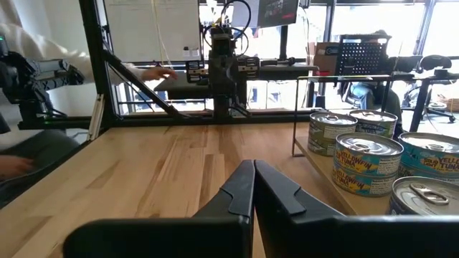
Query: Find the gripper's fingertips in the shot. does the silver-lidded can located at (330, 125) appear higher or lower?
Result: higher
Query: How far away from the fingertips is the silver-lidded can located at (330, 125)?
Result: 13.7 in
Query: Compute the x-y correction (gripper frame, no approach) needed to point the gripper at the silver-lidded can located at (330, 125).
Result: 6.4 in right and 3.3 in down
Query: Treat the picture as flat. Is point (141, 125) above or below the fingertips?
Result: above
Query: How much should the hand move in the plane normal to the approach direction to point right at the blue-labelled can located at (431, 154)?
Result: 9.8 in right and 3.2 in down
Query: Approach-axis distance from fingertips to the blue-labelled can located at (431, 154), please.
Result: 7.0 in
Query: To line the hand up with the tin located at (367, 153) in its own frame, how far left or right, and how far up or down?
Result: 6.4 in right and 3.1 in down
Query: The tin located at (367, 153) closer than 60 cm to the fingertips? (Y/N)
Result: Y
